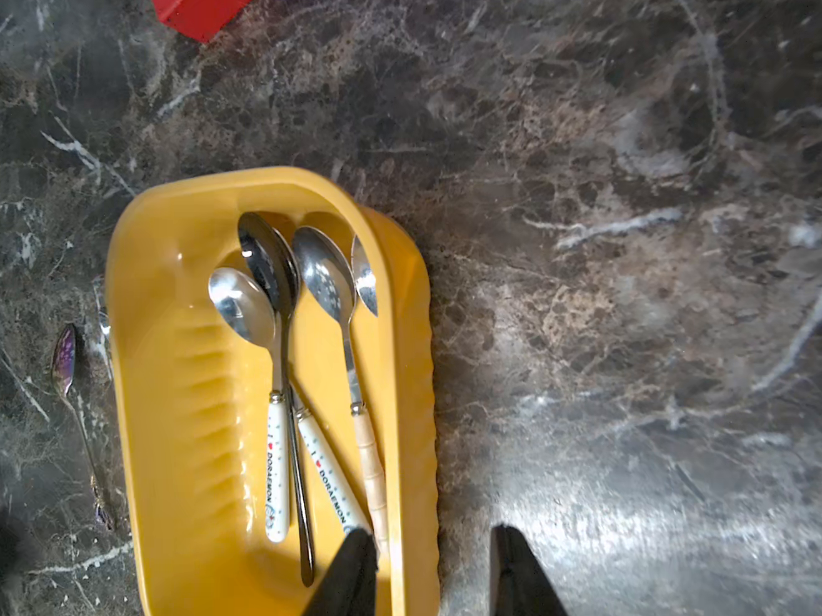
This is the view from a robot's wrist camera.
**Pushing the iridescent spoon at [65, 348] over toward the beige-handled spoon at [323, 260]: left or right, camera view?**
right

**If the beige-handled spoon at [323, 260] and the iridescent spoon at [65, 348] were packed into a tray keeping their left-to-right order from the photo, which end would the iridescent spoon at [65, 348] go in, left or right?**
left

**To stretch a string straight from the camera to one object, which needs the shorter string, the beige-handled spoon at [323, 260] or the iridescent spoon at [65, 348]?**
the beige-handled spoon

